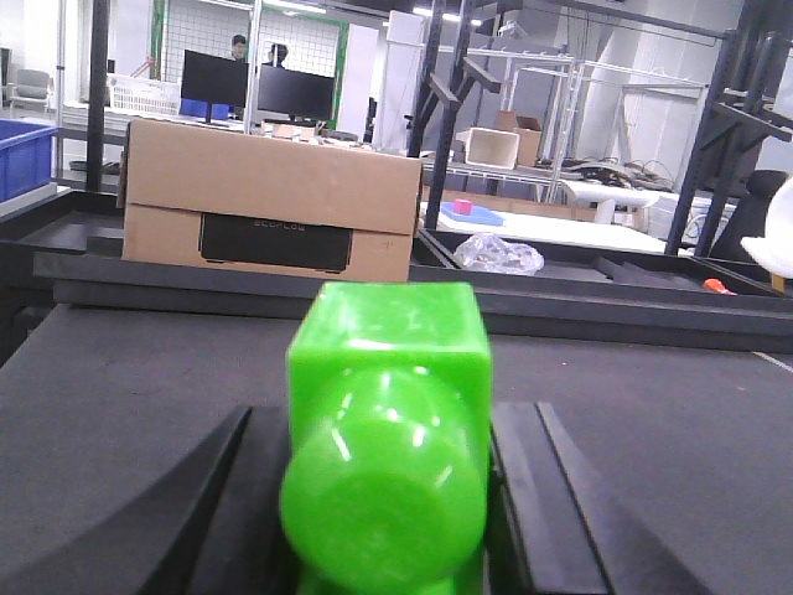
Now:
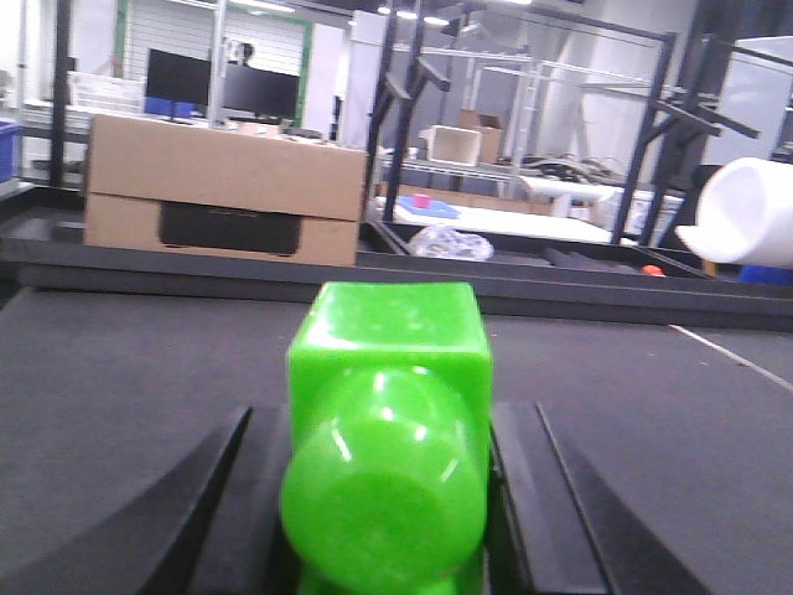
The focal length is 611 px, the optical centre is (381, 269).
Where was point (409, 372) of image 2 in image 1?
moved
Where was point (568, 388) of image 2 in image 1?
[652, 428]
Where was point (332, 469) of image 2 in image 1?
moved
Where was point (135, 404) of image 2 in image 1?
[178, 446]
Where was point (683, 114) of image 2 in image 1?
[747, 117]
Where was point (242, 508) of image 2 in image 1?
on the gripper
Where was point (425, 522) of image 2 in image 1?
moved
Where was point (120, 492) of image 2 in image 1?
hidden
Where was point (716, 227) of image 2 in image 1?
[783, 238]
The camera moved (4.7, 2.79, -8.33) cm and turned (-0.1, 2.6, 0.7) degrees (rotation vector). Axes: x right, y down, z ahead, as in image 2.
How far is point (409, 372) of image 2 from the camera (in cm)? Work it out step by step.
Match in image 1: it moved, so can't triangulate
Depth by eye ≈ 9.7 cm
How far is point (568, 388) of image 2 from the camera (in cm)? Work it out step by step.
Match in image 1: (652, 428)
Lens distortion: small
Without the rotation = (652, 428) rotated by (0.1, -2.6, -0.7) degrees = (621, 421)
Disparity in x = 621 - 568 = 53 px
Pixels from centre = 621 - 381 = 240 px
Depth = (focal length × move right - pixels from centre × move ahead) / disparity = (611 × 4.7 - 240 × (-8.33)) / 53 = (2871.7 - (-1999.2)) / 53 = 4870.9 / 53 = 91.9 cm
